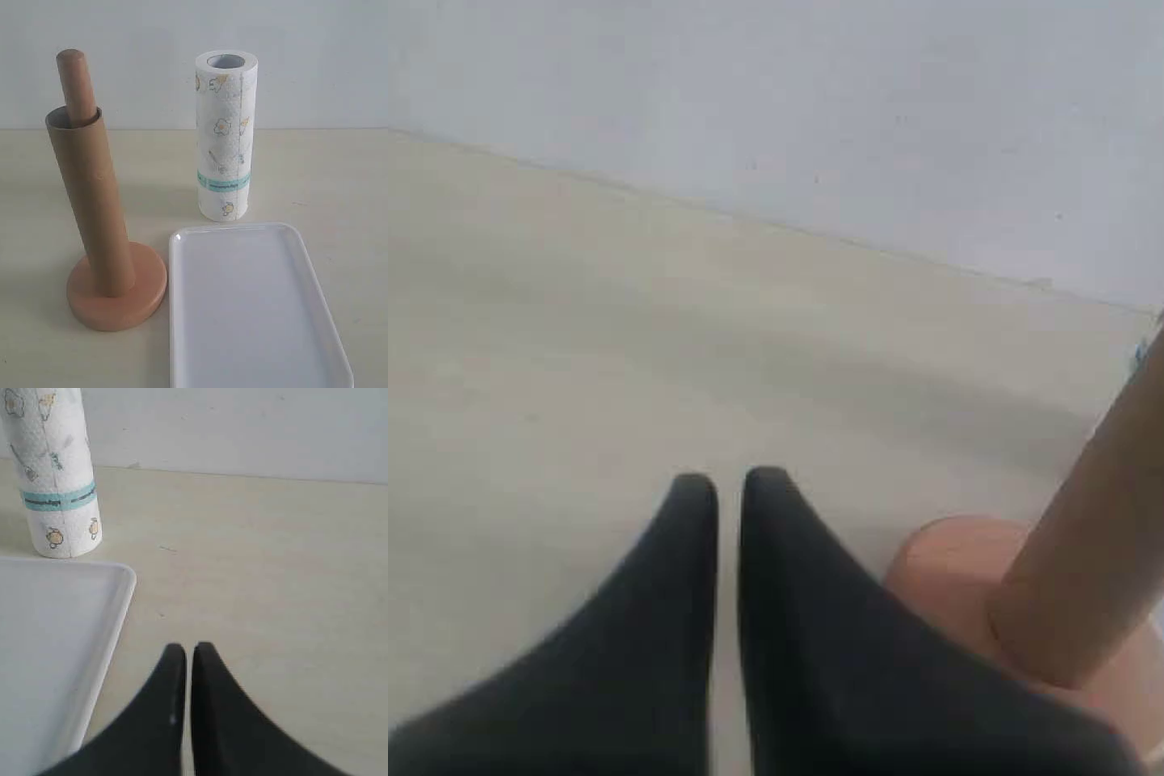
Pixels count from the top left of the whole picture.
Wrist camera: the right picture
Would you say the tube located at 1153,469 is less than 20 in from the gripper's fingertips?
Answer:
Yes
